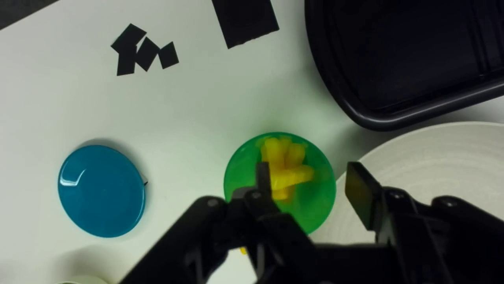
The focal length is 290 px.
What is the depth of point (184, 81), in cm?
27.9
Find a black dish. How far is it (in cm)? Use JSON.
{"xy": [405, 58], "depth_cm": 24.8}
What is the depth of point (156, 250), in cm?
9.2
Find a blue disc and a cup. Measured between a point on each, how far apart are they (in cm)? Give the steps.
Blue disc: at (101, 191), depth ≈ 30.3 cm
Cup: at (305, 195), depth ≈ 20.9 cm
Difference in the image plane ≈ 19.7 cm
Depth difference = 30.3 - 20.9 = 9.4 cm
Straight-line distance = sqrt(difference in the image plane^2 + depth difference^2) = sqrt(19.7^2 + 9.4^2) = 21.8 cm
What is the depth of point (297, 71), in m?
0.264
